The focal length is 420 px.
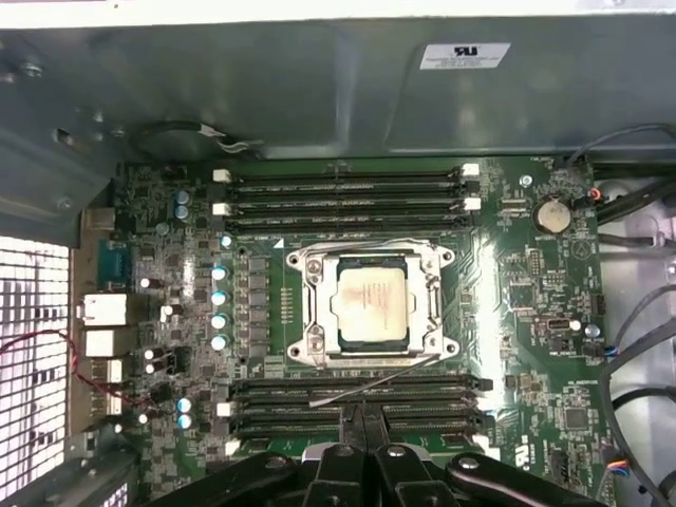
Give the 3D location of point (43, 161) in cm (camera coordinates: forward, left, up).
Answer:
(16.8, 11.8, 3.9)

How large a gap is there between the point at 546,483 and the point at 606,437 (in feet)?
0.644

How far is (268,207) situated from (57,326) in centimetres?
12.9

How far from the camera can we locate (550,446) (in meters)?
0.249

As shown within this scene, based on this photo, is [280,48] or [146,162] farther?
[146,162]

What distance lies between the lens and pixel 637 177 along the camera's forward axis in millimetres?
278

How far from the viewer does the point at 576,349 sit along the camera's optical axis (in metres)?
0.254

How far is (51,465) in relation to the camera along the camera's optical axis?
20.3 cm

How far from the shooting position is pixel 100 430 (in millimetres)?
239

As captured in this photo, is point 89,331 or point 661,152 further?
point 661,152

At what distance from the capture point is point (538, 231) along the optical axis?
26.0 cm

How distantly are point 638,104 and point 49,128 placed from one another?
261 mm

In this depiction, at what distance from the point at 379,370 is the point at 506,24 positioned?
0.618 feet

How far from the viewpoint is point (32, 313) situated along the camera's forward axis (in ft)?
0.630

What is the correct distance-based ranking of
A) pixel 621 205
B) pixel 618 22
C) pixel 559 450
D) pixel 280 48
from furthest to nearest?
pixel 621 205, pixel 559 450, pixel 280 48, pixel 618 22

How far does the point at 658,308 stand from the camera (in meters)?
0.267

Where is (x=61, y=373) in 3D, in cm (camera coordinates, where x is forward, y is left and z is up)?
(21.2, 14.0, -5.9)

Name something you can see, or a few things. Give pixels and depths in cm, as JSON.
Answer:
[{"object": "green motherboard", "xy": [528, 286], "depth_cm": 25.7}, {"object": "cpu", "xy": [371, 304], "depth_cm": 24.8}]
